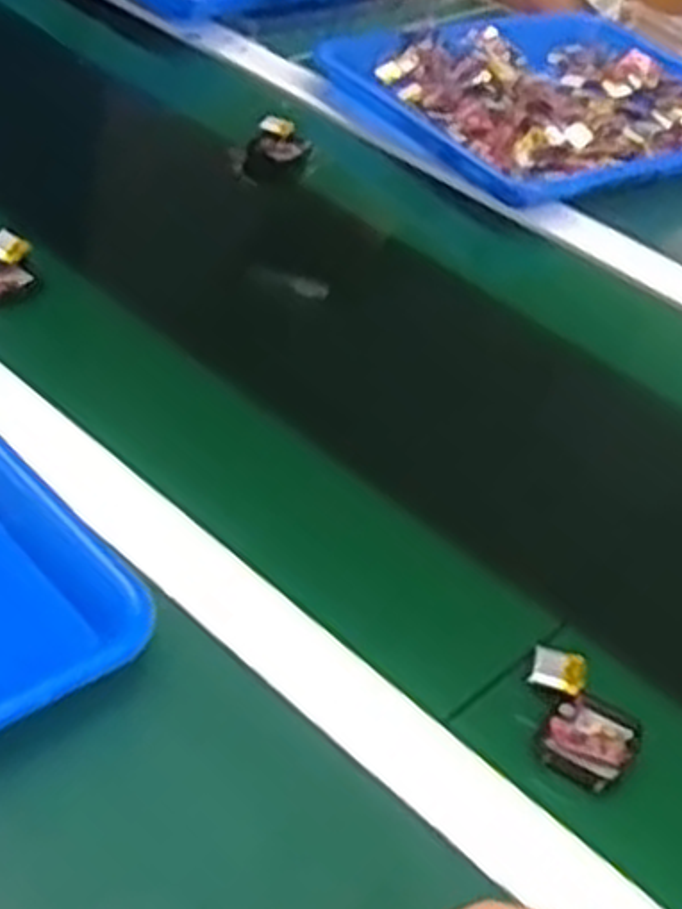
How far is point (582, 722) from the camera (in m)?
0.539
